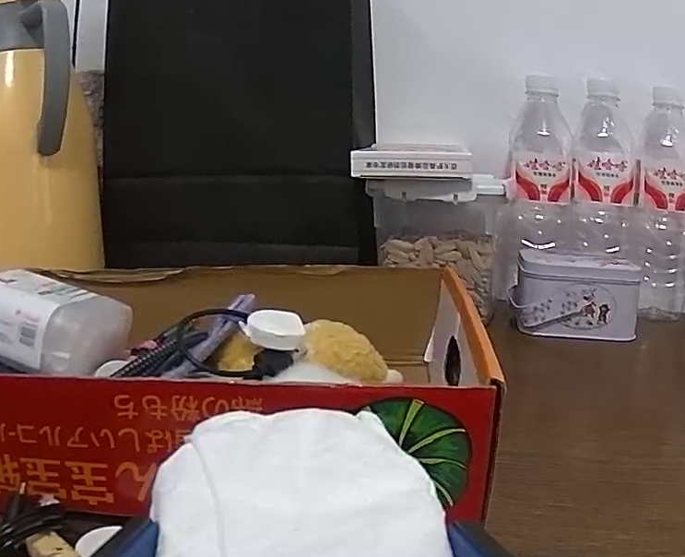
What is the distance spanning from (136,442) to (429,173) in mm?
353

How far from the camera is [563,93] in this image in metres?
0.65

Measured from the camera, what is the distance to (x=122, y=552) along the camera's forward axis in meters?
0.11

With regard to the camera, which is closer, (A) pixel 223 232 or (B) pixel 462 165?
(B) pixel 462 165

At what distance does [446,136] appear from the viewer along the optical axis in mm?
686

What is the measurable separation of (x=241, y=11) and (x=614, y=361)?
1.445ft

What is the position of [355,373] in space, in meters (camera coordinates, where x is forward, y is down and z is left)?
(0.356, 0.050, -0.007)

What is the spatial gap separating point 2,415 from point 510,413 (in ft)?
0.93

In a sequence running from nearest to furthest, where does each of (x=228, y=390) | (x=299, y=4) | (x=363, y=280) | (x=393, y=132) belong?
(x=228, y=390) → (x=363, y=280) → (x=299, y=4) → (x=393, y=132)

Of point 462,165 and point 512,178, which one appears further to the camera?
point 512,178

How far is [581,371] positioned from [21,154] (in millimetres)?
464

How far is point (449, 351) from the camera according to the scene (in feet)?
1.28

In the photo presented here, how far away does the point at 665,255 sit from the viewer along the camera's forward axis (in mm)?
613

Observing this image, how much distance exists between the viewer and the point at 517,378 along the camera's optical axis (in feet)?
1.51

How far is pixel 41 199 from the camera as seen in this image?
1.703ft

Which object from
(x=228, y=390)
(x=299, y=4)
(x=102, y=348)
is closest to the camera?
(x=228, y=390)

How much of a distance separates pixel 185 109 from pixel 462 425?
1.551 ft

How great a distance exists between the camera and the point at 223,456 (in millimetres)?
144

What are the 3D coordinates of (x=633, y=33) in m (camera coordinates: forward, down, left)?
(0.623, -0.255, -0.295)

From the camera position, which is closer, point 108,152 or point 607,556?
point 607,556

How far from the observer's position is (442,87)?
0.68 m

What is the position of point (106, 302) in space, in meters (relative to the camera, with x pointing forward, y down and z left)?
(0.358, 0.011, 0.128)

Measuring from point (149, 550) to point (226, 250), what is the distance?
524 mm
